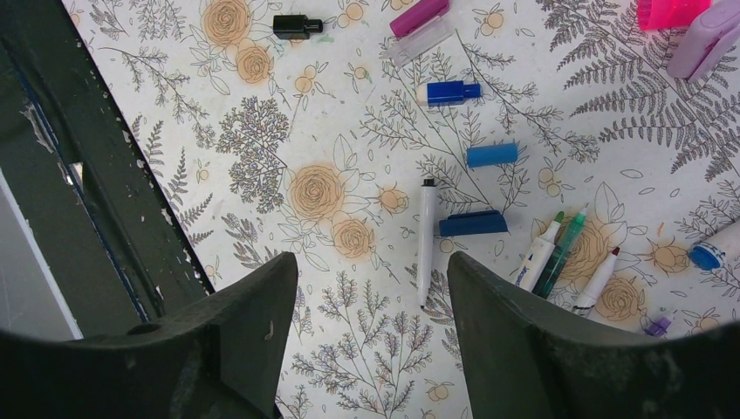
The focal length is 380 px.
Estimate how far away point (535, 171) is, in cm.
23.9
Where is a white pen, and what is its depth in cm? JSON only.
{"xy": [428, 187], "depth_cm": 24.7}
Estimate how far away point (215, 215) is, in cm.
28.4
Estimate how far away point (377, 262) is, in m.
0.261
